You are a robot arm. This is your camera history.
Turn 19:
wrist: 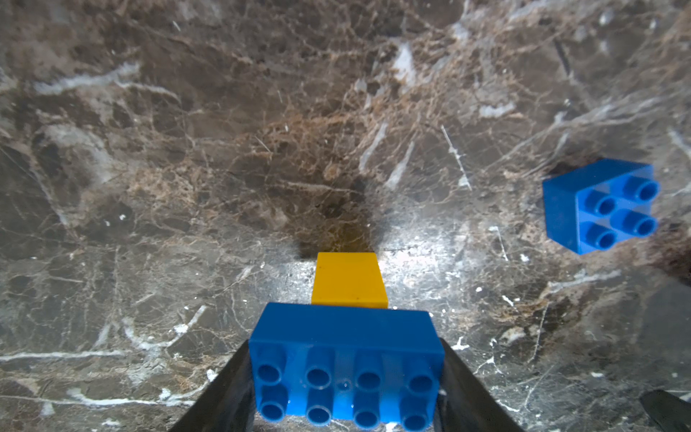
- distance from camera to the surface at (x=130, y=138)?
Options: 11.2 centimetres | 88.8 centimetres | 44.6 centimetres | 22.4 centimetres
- 11.2 centimetres
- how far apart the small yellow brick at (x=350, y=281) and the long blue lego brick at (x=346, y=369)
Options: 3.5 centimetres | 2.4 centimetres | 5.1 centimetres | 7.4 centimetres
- 3.5 centimetres
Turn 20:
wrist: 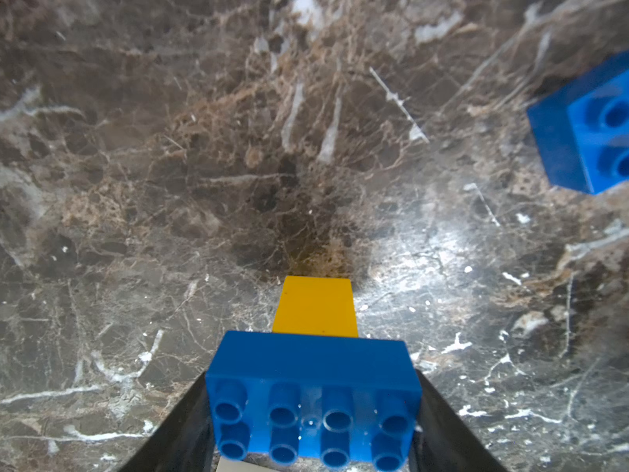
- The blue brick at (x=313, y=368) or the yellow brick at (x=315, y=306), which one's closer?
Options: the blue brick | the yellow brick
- the blue brick
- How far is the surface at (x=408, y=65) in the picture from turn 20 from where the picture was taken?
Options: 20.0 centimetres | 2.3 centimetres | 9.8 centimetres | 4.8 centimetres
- 9.8 centimetres
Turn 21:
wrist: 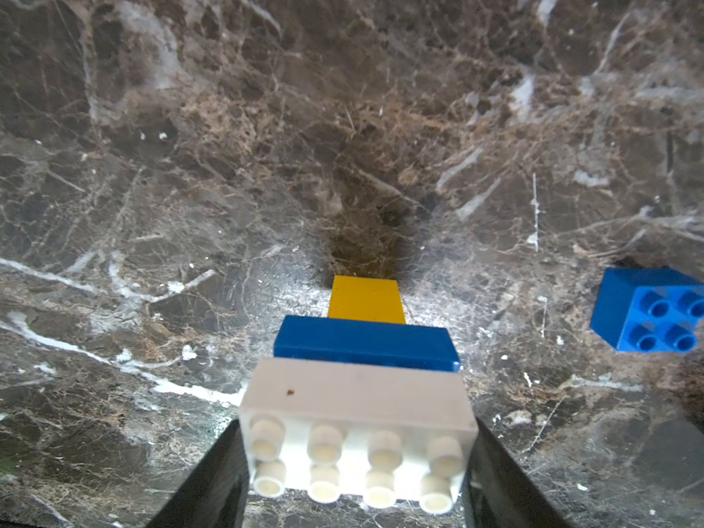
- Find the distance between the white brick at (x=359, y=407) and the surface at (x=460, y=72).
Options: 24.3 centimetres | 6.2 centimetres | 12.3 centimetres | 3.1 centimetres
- 12.3 centimetres
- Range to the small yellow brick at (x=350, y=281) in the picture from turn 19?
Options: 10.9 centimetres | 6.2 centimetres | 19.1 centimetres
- 10.9 centimetres
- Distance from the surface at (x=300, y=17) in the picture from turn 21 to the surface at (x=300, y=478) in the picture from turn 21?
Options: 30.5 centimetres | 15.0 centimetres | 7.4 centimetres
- 15.0 centimetres
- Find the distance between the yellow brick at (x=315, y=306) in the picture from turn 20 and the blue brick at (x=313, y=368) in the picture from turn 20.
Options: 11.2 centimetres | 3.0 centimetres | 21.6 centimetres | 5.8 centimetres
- 3.0 centimetres
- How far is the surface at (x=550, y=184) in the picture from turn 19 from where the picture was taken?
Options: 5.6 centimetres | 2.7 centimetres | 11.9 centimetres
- 11.9 centimetres
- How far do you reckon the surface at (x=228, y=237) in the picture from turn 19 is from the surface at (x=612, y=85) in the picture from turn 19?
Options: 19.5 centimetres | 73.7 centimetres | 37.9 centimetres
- 19.5 centimetres
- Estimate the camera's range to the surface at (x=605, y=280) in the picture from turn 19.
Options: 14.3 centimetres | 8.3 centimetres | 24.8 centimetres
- 14.3 centimetres
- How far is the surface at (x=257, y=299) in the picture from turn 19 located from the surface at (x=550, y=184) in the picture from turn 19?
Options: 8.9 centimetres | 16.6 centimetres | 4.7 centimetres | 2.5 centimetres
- 16.6 centimetres
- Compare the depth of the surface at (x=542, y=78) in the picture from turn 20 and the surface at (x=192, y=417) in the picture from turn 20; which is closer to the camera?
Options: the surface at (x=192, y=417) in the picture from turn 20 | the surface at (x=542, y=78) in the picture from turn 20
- the surface at (x=192, y=417) in the picture from turn 20
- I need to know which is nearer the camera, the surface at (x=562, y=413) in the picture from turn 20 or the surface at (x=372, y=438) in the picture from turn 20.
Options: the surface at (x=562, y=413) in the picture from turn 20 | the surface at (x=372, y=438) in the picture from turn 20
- the surface at (x=372, y=438) in the picture from turn 20
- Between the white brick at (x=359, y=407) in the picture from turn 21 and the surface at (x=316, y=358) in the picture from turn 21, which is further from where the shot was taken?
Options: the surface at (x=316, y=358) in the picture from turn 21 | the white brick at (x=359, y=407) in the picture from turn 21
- the surface at (x=316, y=358) in the picture from turn 21
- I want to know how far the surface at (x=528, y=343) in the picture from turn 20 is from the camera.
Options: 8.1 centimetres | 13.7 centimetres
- 13.7 centimetres
